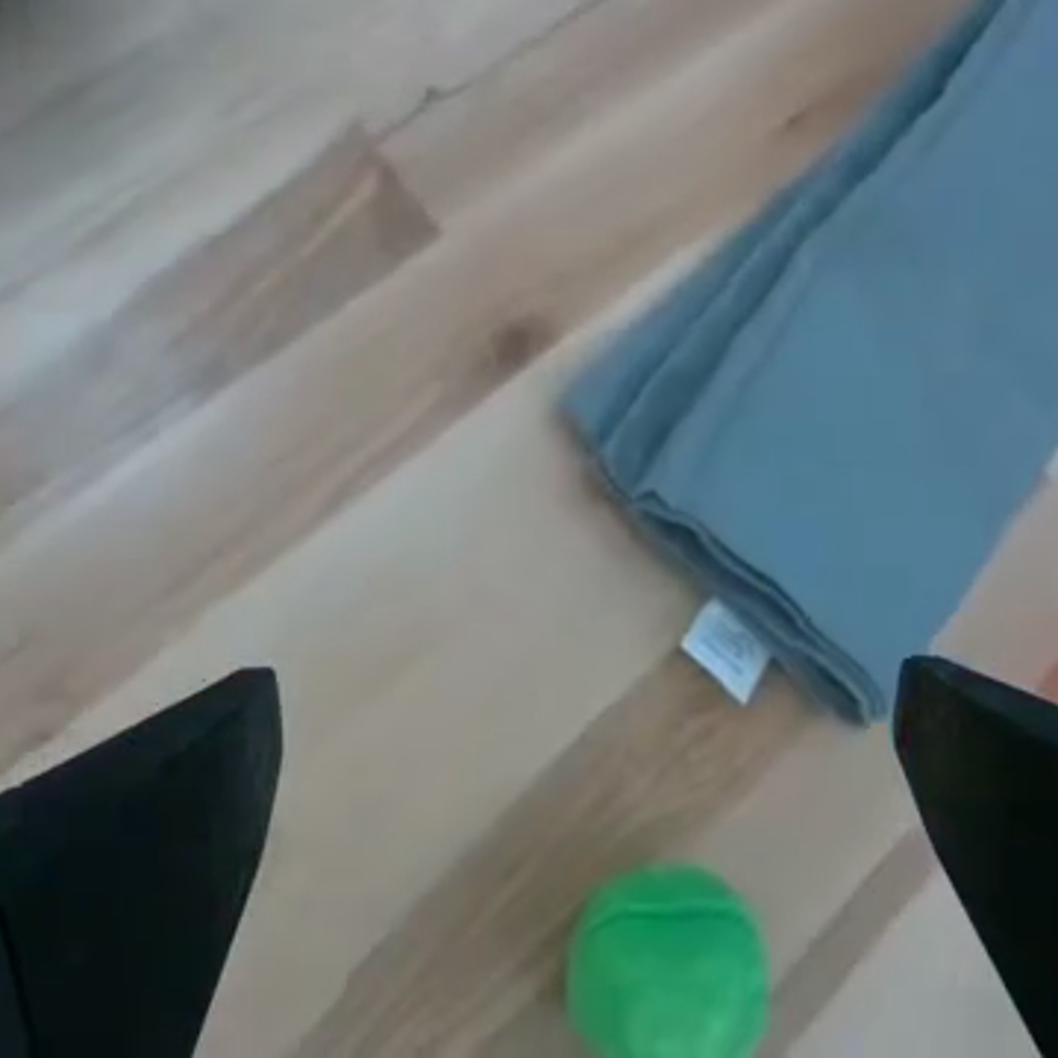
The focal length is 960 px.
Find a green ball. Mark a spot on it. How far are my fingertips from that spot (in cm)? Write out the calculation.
Where the fingertips would meet: pixel (585, 705), depth ≈ 11.0 cm
Green ball: pixel (668, 968), depth ≈ 21.7 cm
Ahead = object depth - fingertip depth = 21.7 - 11.0 = 10.7 cm
Right of the fingertips ≈ 2.9 cm
Down from the fingertips ≈ 7.9 cm
Distance = √(ahead² + right² + down²) = √(10.7² + 2.9² + 7.9²) = 13.6 cm
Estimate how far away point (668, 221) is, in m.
0.29
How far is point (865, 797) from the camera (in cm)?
28.2
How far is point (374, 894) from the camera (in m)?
0.24
